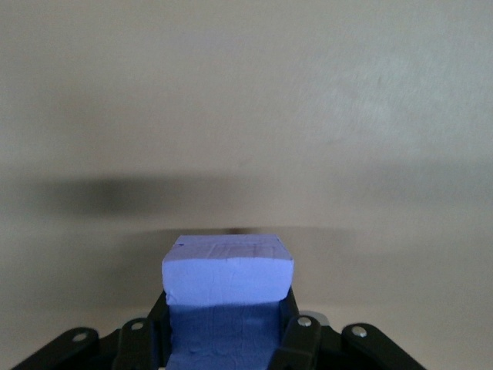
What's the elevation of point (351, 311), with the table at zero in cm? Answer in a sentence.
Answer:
It's 0.0 cm up.
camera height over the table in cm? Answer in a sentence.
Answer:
It's 22.3 cm up.
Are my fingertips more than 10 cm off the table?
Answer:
no
